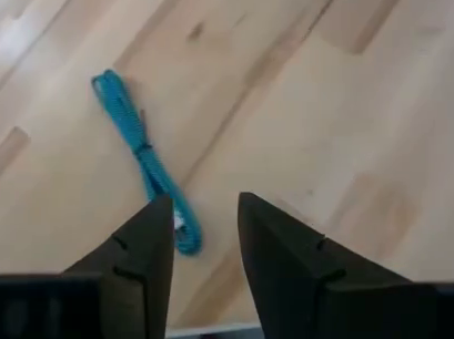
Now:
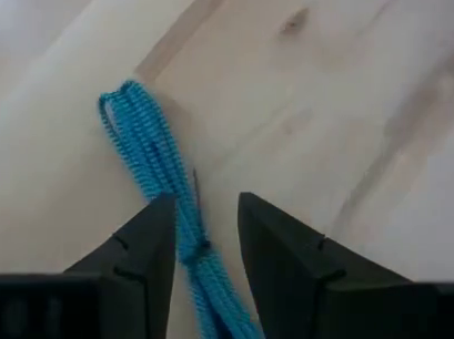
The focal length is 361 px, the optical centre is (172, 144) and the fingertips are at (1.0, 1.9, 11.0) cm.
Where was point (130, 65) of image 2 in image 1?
[109, 62]
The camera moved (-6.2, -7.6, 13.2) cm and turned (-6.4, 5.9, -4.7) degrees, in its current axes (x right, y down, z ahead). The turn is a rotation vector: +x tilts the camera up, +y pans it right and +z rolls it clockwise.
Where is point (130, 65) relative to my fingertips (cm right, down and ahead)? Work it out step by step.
Match in image 1: (109, 62)
Lens distortion: small
Corrected for the turn = (109, 62) rotated by (6.4, -5.9, 4.7) degrees = (76, 9)
Disparity in y = 9 - 65 = -56 px
Pixels from centre = 9 - 144 = -135 px
Depth = (focal length * move down - pixels from centre * move ahead) / disparity = (361 * (-7.6) - (-135) * 13.2) / (-56) = (-2743.6 - (-1782)) / (-56) = -961.6 / (-56) = 17.2 cm
Right of the camera = (x - centre x) * depth / focal length = (130 - 172) * 17.2 / 361 = -2.0 cm
Down from the camera = (y - centre y) * depth / focal length = (65 - 144) * 17.2 / 361 = -3.8 cm
From the fingertips = (right, down, depth) - fingertips = (-2.0, -3.8, 17.2) - (1.0, 1.9, 11.0) = (-3.0, -5.7, 6.2) cm
Would the fingertips close on that exact spot? no
